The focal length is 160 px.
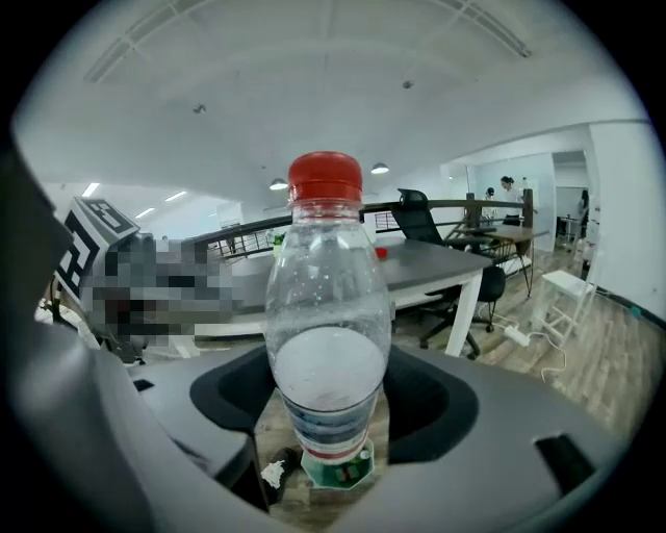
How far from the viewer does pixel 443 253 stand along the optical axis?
0.556m

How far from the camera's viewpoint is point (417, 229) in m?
1.021

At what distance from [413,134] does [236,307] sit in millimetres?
4439

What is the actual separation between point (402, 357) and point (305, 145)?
4.371 m

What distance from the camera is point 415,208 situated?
106.7cm

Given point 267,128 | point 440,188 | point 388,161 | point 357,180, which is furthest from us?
point 388,161

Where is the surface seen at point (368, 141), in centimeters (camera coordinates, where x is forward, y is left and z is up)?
(319.2, -94.6, 307.2)

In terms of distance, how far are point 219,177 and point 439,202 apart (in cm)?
474.9

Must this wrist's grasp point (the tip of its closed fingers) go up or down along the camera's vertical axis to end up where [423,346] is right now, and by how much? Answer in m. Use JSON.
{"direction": "down", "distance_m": 0.492}

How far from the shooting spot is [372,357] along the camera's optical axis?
6.2 centimetres

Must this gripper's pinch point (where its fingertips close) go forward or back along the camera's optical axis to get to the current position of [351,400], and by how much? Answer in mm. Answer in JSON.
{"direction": "back", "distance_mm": 45}

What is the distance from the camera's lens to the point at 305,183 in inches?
2.27

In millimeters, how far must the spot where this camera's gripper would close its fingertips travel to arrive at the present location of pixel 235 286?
527

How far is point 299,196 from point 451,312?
1344 mm

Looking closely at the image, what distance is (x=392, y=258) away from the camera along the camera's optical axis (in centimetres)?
57.9

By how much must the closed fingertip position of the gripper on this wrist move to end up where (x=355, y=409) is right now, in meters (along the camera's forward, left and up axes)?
(-0.043, -0.020, -0.020)

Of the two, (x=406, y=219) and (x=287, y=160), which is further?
(x=287, y=160)

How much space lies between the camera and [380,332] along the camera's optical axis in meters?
0.063

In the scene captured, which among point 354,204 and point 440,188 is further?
point 440,188

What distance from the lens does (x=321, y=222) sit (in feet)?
0.197

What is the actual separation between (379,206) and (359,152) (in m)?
3.659

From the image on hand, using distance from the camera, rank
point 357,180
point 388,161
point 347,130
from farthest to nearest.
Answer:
point 388,161 → point 347,130 → point 357,180

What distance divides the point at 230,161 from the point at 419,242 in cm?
434.3

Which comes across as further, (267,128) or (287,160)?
(287,160)

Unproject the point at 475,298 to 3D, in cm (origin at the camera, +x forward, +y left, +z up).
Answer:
(47.0, -55.1, -11.9)

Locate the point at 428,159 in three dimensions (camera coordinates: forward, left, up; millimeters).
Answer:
(2968, -2328, 2548)

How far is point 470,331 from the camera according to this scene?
93.5cm
